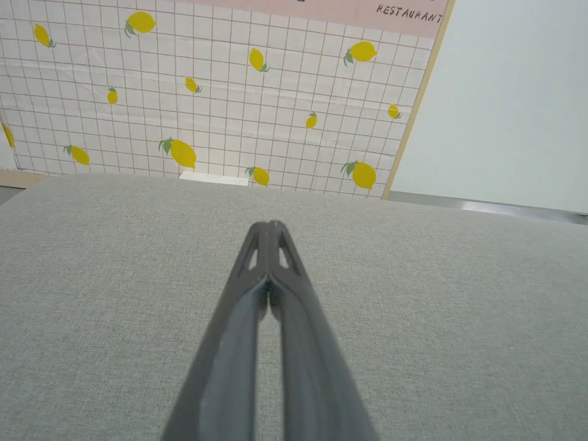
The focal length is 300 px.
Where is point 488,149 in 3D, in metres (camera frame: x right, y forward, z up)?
(0.723, 1.187, 0.269)

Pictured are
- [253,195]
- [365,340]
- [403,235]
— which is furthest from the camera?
[253,195]

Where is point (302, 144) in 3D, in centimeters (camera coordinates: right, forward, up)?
(2.6, 93.4, 23.7)

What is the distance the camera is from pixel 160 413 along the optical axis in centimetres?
17.6

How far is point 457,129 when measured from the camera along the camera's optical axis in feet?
3.718

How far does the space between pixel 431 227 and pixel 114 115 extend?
901 millimetres

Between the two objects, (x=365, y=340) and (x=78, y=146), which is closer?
(x=365, y=340)

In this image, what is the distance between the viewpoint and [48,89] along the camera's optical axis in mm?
777

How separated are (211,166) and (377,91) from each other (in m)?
0.549

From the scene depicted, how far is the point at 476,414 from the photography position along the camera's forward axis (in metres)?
0.214

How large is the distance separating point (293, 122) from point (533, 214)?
45.03 inches

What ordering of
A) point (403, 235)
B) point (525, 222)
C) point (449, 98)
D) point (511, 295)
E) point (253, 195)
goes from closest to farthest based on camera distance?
point (511, 295) → point (403, 235) → point (253, 195) → point (525, 222) → point (449, 98)

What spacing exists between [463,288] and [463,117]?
99.9cm

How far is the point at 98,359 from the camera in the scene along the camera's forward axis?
193mm

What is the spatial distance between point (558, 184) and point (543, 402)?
4.641ft

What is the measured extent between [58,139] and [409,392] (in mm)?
1123

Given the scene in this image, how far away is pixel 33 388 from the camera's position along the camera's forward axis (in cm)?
17.1

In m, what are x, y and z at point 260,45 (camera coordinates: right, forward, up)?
(-0.090, 0.775, 0.471)

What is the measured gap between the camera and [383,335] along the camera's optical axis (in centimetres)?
25.1

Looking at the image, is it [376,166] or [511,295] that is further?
[376,166]

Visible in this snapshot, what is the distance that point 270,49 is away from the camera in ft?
2.572

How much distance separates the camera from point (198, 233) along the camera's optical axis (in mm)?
323
